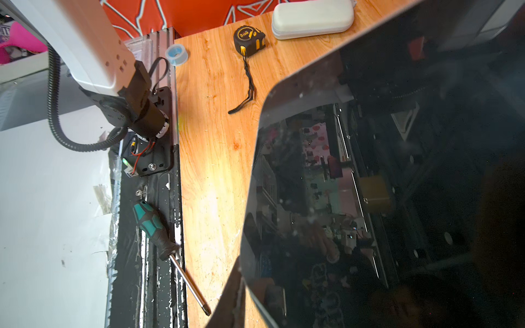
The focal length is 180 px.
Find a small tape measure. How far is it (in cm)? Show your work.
Pixel: (248, 38)
Endpoints: (235, 47), (261, 31)
Apparent size = √((261 − 235)² + (47 − 31)²) = 31 px
Real size ≈ 6.8 cm
Depth = focal length × real size ÷ apparent size = 180 × 6.8 ÷ 31 = 39.5 cm
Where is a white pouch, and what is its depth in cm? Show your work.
Pixel: (314, 17)
Endpoints: (272, 22), (353, 14)
Apparent size = √((353 − 272)² + (22 − 14)²) = 81 px
Real size ≈ 17.9 cm
Depth = focal length × real size ÷ apparent size = 180 × 17.9 ÷ 81 = 39.8 cm
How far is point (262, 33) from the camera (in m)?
0.423
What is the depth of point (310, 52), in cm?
42.4
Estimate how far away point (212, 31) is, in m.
0.499
